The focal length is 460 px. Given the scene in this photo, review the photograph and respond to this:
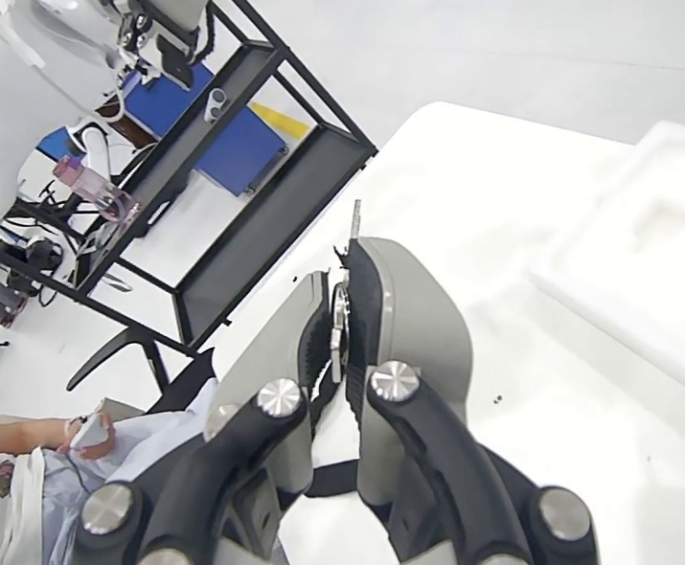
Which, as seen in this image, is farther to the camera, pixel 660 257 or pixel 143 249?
pixel 143 249

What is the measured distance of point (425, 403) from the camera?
8.2 cm

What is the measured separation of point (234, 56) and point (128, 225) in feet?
1.74

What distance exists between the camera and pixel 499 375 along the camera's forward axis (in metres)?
0.47

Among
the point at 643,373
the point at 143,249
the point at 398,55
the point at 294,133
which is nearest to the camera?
the point at 643,373

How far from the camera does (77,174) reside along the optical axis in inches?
47.21

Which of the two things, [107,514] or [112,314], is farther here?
[112,314]

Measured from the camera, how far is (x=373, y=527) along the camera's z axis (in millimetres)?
473

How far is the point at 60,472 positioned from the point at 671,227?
3.354ft

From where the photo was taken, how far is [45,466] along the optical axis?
85.3 cm

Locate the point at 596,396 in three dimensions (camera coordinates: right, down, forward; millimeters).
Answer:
(225, 102, 401)

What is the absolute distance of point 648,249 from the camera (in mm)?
401

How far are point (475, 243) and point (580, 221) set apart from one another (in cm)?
14.2

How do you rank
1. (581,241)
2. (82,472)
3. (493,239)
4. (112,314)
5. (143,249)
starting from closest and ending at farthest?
(581,241) < (493,239) < (82,472) < (112,314) < (143,249)

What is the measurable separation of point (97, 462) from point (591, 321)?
0.88 metres

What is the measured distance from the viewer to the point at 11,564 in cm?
74.0

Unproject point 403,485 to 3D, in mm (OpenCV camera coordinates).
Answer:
(11, 37, 85)

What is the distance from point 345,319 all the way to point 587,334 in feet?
1.30

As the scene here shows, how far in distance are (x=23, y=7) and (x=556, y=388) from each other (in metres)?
0.57

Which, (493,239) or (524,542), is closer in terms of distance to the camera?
(524,542)

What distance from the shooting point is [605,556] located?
0.34 meters

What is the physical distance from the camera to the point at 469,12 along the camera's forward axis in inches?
79.39

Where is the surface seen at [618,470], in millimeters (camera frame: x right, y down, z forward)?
(224, 154, 363)
